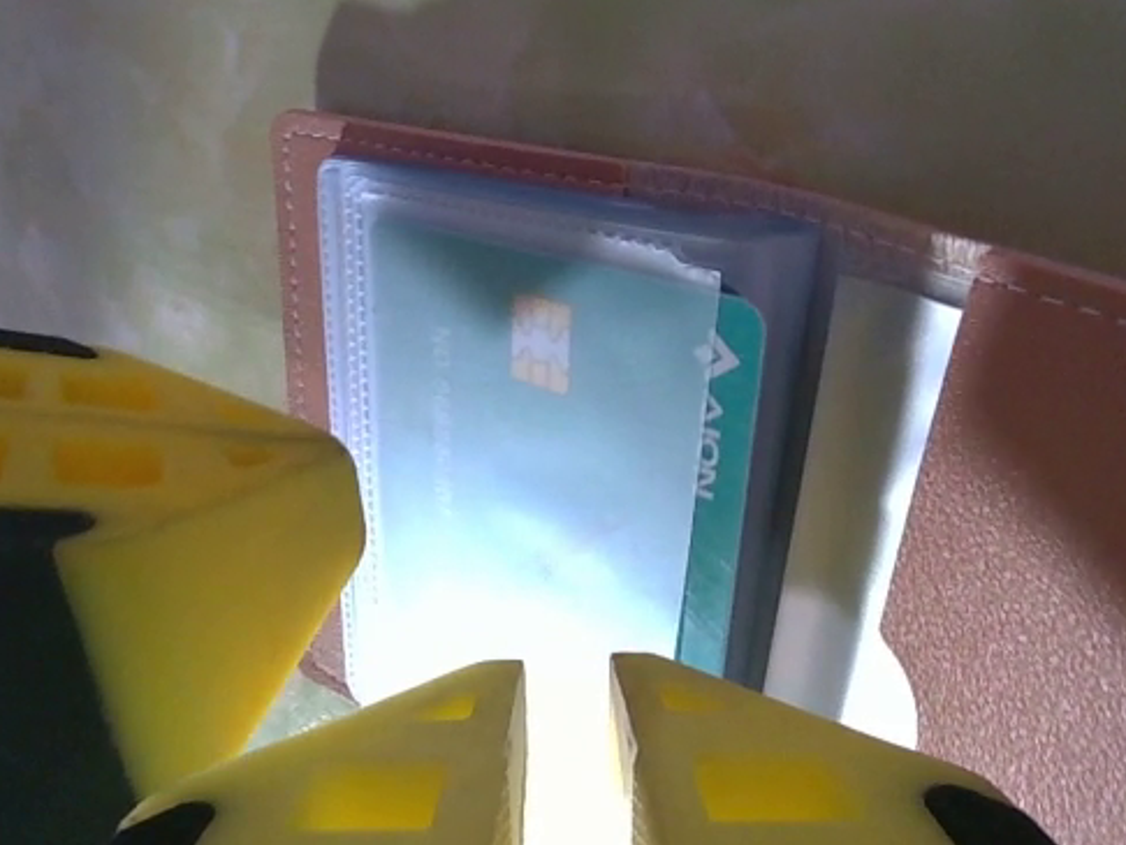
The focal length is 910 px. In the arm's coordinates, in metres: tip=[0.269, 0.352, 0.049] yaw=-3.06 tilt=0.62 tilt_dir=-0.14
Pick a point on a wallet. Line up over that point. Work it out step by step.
Wallet: pixel (1041, 512)
Spot straight below the gripper: (651, 614)
Offset right in the image: about 0.038 m
Offset up in the image: about 0.019 m
Image right, in the arm's axes = (cos(yaw), sin(yaw)) = (cos(-3.06), sin(-3.06)) = (-0.997, -0.082)
Image up, in the arm's axes = (-sin(yaw), cos(yaw)) = (0.082, -0.997)
Move = offset right * image right + offset up * image up = 0.038 * (-0.997, -0.082) + 0.019 * (0.082, -0.997) = (-0.036, -0.022) m
Target = tip + move = (0.269, 0.352) + (-0.036, -0.022) = (0.233, 0.330) m
Length of the move = sqrt((-0.036)^2 + (-0.022)^2) = 0.042 m
Lined up before the move (within 0.02 m)? 0.042 >= 0.02, so no
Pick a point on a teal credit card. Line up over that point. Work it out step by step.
Teal credit card: pixel (737, 350)
Spot straight below the gripper: (651, 614)
Offset right in the image: about 0.010 m
Offset up in the image: about 0.034 m
Image right, in the arm's axes = (cos(yaw), sin(yaw)) = (cos(-3.06), sin(-3.06)) = (-0.997, -0.082)
Image up, in the arm's axes = (-sin(yaw), cos(yaw)) = (0.082, -0.997)
Move = offset right * image right + offset up * image up = 0.010 * (-0.997, -0.082) + 0.034 * (0.082, -0.997) = (-0.007, -0.035) m
Target = tip + move = (0.269, 0.352) + (-0.007, -0.035) = (0.262, 0.317) m
Length of the move = sqrt((-0.007)^2 + (-0.035)^2) = 0.036 m
Lined up before the move (within 0.02 m)? 0.036 >= 0.02, so no
